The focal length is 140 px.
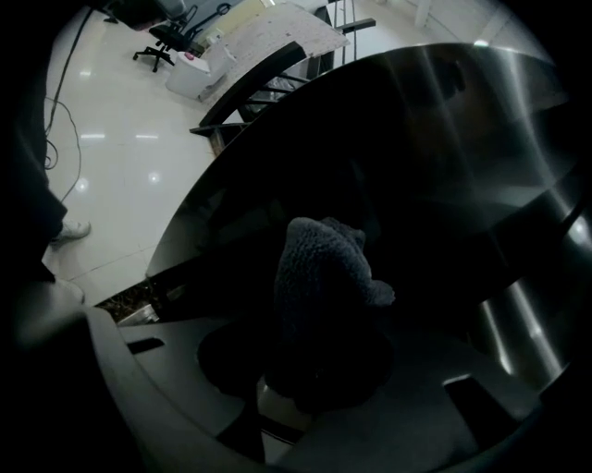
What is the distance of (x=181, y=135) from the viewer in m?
0.998

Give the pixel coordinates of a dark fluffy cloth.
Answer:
[324,276]

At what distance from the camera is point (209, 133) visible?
1239 mm

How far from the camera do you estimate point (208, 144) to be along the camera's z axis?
1.241 metres
